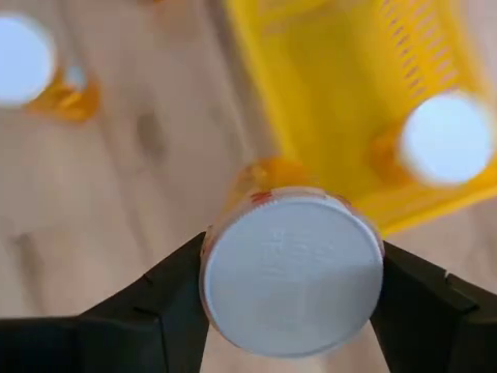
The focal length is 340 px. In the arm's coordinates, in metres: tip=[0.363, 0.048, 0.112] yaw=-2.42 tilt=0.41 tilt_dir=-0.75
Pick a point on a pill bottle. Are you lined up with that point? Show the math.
Pill bottle: pixel (291, 271)
Where the gripper would land: (291, 244)
Offset right in the image ≈ -0.001 m
Offset up in the image ≈ -0.003 m
Image right, in the arm's axes = (cos(yaw), sin(yaw)) = (cos(-2.42), sin(-2.42)) = (-0.751, -0.661)
Image up, in the arm's axes = (-sin(yaw), cos(yaw)) = (0.661, -0.751)
Move = offset right × image right + offset up × image up = -0.001 × (-0.751, -0.661) + (-0.003) × (0.661, -0.751) = (-0.001, 0.003) m
Target = tip + move = (0.363, 0.048) + (-0.001, 0.003) = (0.362, 0.051) m
Distance to move = √((-0.001)² + 0.003²) = 0.003 m
Lined up (within 0.02 m)? 0.003 < 0.02, so yes
